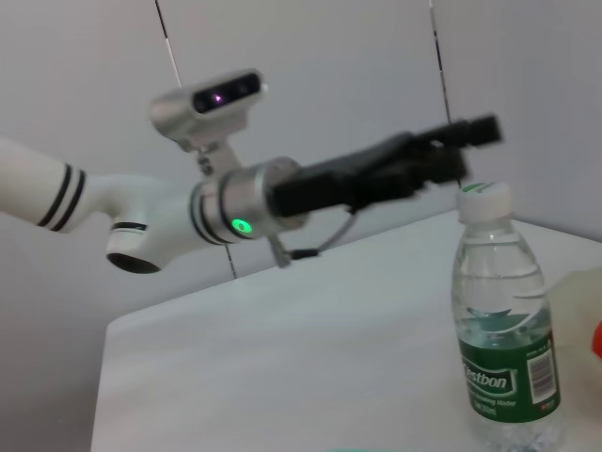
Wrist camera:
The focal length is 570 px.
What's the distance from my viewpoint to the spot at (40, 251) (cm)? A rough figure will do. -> 80 centimetres
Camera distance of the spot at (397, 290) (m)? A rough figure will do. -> 0.69 metres
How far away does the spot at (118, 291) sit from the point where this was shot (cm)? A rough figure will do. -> 84 centimetres
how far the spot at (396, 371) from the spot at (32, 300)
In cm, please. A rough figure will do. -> 55 centimetres
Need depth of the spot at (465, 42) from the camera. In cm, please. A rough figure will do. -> 82 centimetres
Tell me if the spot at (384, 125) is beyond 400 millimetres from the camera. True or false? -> True
